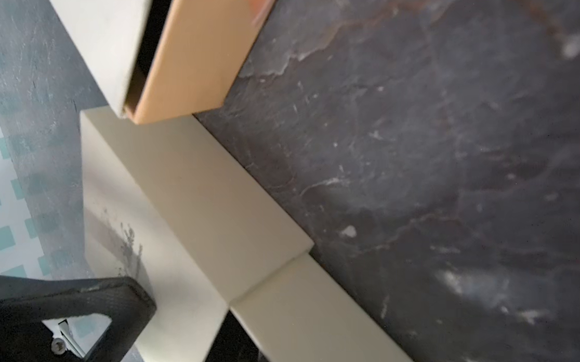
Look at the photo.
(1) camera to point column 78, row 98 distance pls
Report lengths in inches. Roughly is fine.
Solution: 8 inches.
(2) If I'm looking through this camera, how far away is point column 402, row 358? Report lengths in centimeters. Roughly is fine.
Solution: 9 centimeters.
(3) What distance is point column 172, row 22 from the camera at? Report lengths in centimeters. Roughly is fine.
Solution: 7 centimeters.
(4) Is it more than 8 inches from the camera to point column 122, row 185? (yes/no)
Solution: No.
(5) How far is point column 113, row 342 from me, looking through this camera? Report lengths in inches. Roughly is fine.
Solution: 5 inches.
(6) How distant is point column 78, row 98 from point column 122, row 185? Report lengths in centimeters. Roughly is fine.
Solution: 13 centimeters.
